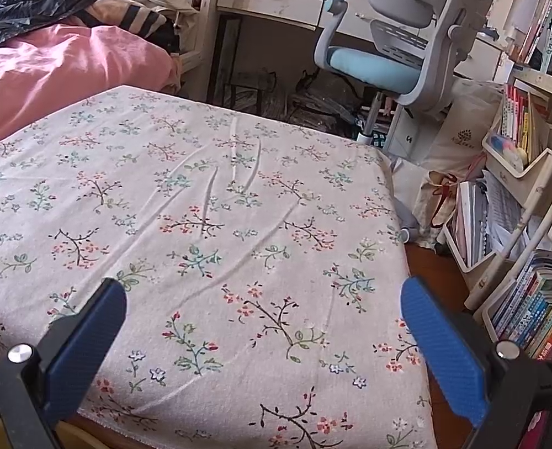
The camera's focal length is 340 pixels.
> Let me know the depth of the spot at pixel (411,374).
205 millimetres.
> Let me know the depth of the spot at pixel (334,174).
450 millimetres.
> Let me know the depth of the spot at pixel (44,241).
231 millimetres.
